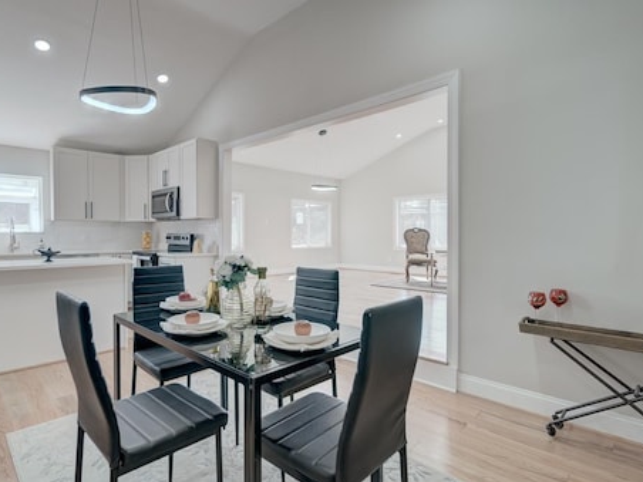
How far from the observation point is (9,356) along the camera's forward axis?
122 inches

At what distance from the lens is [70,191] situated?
542 centimetres

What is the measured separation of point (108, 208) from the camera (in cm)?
587

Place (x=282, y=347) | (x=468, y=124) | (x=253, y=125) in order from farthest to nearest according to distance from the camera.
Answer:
(x=253, y=125) > (x=468, y=124) > (x=282, y=347)

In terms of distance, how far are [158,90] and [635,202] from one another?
16.4 ft

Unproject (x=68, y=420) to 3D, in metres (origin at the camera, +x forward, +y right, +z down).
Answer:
(2.39, -1.69, 1.19)

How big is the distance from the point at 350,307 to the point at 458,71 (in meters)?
3.80

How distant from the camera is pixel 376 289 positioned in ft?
25.4

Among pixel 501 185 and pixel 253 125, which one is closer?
pixel 501 185

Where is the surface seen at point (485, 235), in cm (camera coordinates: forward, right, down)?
(298, 117, -4)

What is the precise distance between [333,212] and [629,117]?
9.02 meters

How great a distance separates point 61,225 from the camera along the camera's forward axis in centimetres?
565

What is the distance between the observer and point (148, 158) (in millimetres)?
5884

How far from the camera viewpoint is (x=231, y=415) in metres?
2.58

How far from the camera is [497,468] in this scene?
2.18 metres

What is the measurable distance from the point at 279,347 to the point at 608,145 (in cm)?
235

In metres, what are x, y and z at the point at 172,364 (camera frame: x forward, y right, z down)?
(2.17, -0.88, 0.72)

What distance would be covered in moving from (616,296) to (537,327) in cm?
49

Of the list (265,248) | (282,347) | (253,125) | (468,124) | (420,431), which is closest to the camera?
(282,347)

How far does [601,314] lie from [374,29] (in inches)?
110

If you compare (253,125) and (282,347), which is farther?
(253,125)

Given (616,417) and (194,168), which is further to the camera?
(194,168)

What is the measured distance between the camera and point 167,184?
5.53 meters
